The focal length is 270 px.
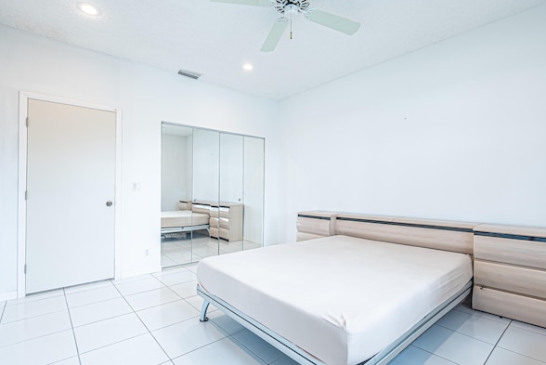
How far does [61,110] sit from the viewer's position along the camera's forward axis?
3204 millimetres

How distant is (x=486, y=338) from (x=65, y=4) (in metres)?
4.76

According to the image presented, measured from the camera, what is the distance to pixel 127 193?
3636 millimetres

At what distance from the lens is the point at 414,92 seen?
3416 millimetres

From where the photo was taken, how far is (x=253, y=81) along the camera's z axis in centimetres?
442

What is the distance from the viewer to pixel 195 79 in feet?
14.0

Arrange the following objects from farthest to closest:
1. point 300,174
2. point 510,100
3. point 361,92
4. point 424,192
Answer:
point 300,174, point 361,92, point 424,192, point 510,100

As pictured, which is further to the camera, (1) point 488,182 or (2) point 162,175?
(2) point 162,175

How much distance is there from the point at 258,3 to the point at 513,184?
296cm

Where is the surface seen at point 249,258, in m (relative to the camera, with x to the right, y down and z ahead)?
(-0.22, 0.72, 2.50)

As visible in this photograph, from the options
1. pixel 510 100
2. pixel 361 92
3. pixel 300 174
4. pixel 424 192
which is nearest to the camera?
pixel 510 100

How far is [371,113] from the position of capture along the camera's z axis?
3.87 m

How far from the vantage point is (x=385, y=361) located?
59.1 inches

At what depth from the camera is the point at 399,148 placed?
11.6 ft

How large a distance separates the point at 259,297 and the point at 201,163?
3082 millimetres

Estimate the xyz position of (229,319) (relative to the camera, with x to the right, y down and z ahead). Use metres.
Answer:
(-0.41, 1.29, 2.50)

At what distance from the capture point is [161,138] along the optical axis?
156 inches

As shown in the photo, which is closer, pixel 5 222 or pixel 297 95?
pixel 5 222

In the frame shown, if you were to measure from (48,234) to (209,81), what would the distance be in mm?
3034

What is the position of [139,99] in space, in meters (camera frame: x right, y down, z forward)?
(-1.86, -1.15, 3.75)

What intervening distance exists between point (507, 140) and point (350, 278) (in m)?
2.28

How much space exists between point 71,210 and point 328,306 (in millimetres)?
3281
